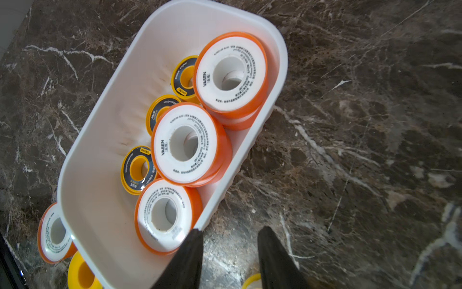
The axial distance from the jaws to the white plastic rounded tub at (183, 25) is 15.4 cm.
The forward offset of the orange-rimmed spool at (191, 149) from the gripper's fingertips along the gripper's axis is 7.6 cm.
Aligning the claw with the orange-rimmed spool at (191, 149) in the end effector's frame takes 3.9 cm to the left and 1.2 cm up.
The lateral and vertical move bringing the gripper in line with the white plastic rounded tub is 5.4 cm to the left and 11.7 cm up.
